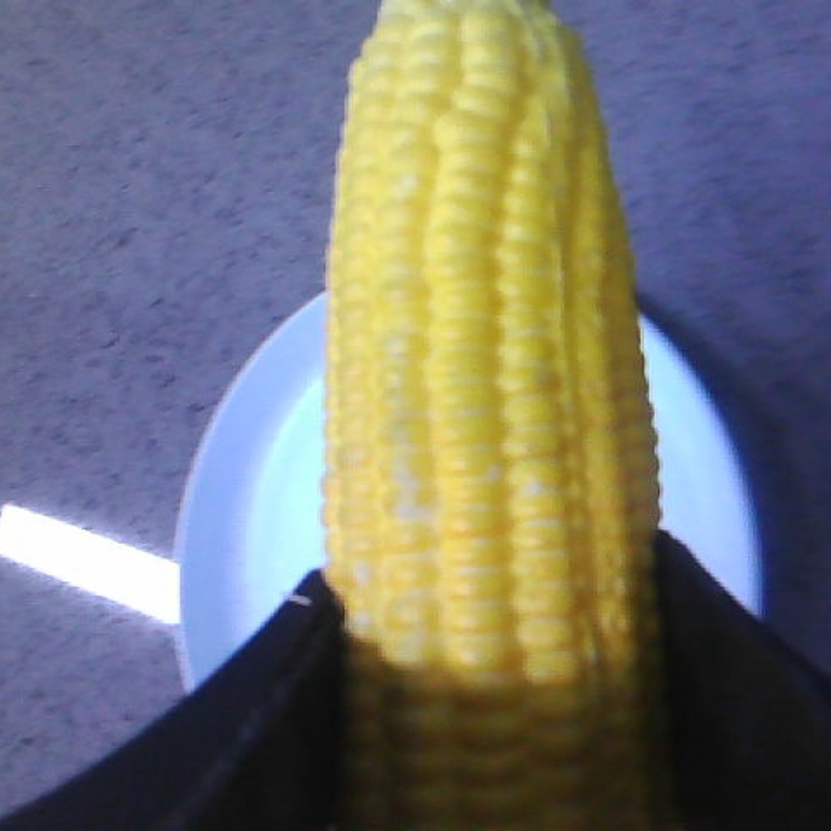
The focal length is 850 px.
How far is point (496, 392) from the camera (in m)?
0.10
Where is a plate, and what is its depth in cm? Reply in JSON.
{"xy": [246, 532], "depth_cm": 28.8}
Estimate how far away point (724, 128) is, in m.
0.26
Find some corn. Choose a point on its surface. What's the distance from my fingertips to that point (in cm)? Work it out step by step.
Where the fingertips would meet: at (511, 629), depth ≈ 11.7 cm
Corn: at (492, 518), depth ≈ 9.4 cm
Forward = object depth − fingertip depth = 9.4 − 11.7 = -2.3 cm
Right of the fingertips ≈ -0.3 cm
Down from the fingertips ≈ -1.8 cm
Total distance = √(forward² + right² + down²) = √((-2.3)² + (-0.3)² + (-1.8)²) = 2.9 cm
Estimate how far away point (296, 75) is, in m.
0.35
